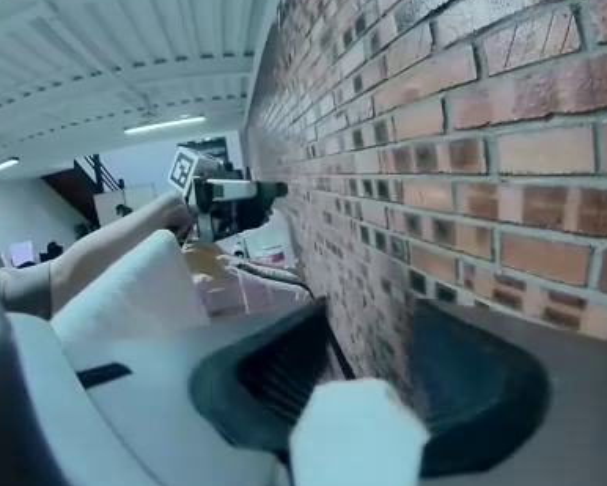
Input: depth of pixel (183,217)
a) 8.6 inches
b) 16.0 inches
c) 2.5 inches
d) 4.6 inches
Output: b) 16.0 inches
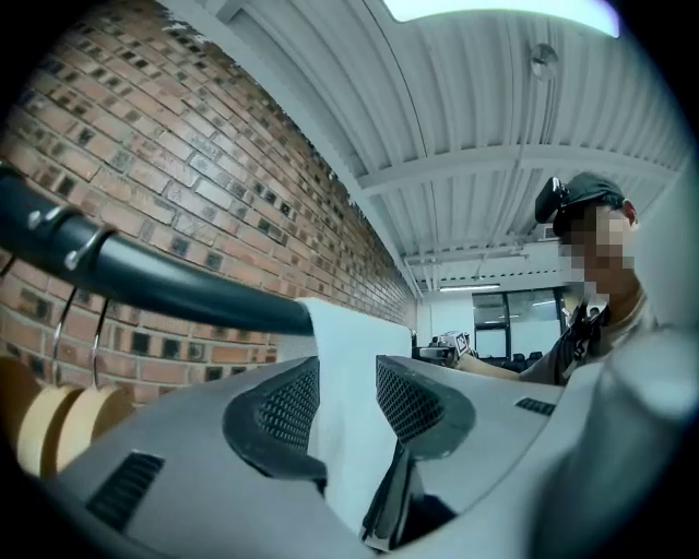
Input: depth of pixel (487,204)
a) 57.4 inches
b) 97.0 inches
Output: a) 57.4 inches
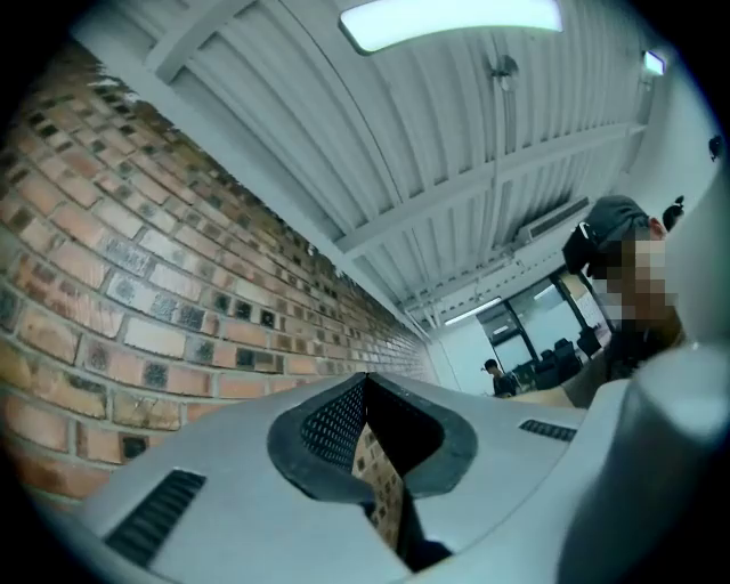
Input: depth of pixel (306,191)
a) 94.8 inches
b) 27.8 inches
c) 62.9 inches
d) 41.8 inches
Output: d) 41.8 inches
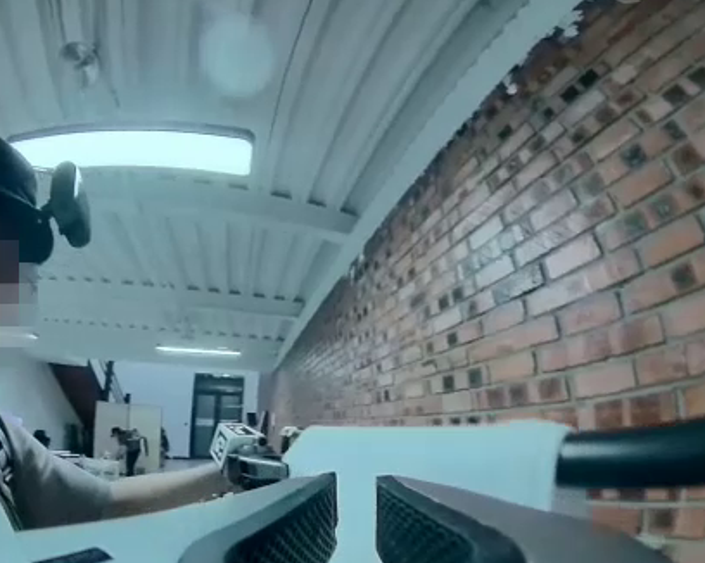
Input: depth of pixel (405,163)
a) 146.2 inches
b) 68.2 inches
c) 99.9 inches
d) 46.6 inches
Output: d) 46.6 inches
